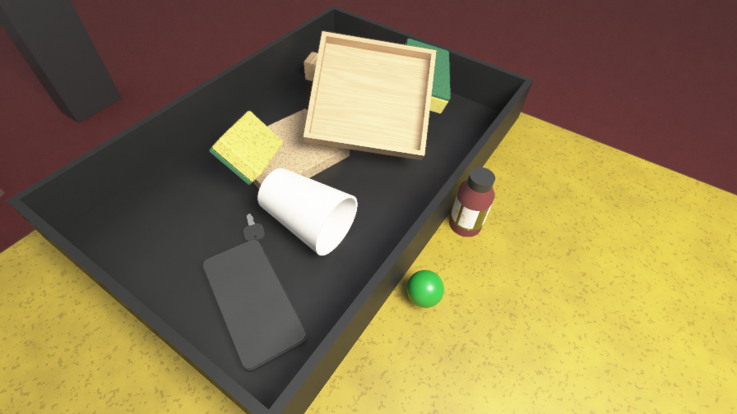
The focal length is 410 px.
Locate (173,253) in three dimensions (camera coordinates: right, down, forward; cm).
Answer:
(-24.3, 5.8, 50.5)

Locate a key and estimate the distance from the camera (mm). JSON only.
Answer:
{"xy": [253, 230], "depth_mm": 527}

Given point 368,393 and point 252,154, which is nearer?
point 368,393

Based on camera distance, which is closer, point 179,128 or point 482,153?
point 482,153

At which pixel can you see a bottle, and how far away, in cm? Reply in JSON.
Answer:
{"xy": [473, 203], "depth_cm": 48.8}

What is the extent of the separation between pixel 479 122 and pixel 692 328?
0.400 metres

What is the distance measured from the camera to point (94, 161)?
51.3cm

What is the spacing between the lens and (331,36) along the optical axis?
1.891 ft

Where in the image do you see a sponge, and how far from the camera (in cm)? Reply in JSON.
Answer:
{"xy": [247, 147], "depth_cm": 51.3}

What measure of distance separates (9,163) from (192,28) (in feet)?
3.523

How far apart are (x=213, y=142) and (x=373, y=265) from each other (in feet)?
1.076

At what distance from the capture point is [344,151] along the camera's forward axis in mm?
607

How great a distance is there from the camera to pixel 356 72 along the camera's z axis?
1.926ft

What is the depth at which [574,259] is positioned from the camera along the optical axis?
52.2 centimetres

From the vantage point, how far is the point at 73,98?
1559 mm

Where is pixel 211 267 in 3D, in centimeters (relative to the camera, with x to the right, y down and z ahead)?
(-18.7, 7.2, 48.5)

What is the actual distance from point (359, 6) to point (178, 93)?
115.0 cm

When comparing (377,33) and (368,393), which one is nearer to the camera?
(368,393)

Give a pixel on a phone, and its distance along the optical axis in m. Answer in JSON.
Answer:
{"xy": [253, 305], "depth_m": 0.457}

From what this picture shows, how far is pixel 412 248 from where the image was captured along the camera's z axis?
0.465 m

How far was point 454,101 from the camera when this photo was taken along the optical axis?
0.719 meters
